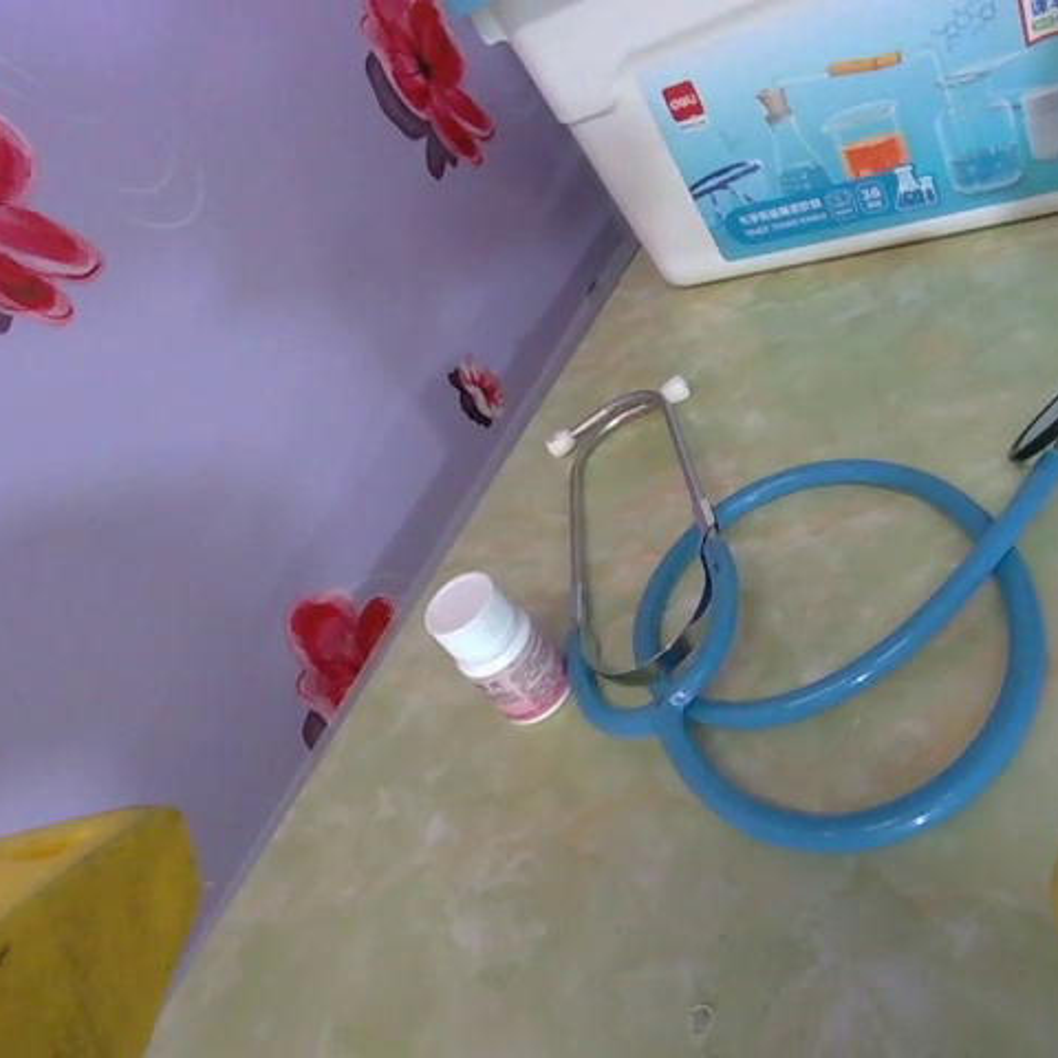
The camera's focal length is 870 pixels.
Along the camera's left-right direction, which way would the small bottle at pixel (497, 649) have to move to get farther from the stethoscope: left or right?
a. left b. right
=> a.
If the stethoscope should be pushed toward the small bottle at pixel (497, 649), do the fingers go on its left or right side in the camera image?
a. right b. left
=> a.
